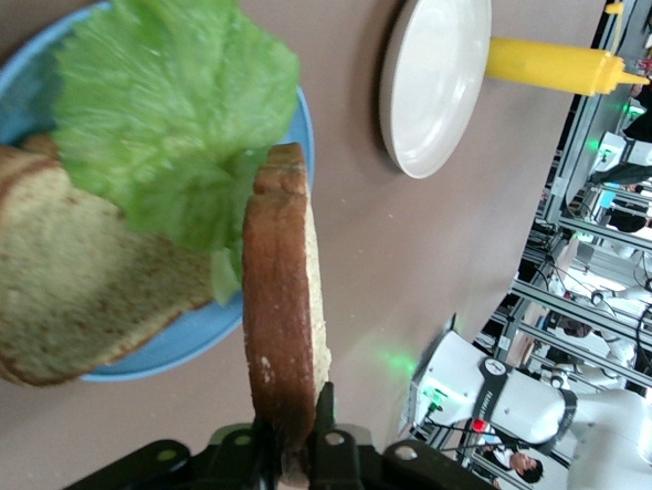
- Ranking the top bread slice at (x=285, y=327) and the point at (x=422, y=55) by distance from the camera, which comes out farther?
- the point at (x=422, y=55)
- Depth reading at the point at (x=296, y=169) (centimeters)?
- roughly 13.7 centimeters
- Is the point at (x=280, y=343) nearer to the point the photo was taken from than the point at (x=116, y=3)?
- yes
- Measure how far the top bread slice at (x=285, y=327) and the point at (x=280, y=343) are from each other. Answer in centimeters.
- roughly 0.5 centimeters
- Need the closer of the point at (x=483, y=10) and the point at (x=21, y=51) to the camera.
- the point at (x=21, y=51)
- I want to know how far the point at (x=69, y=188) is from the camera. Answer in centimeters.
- roughly 16.5 centimeters
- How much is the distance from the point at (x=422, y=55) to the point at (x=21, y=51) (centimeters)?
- roughly 34.5 centimeters
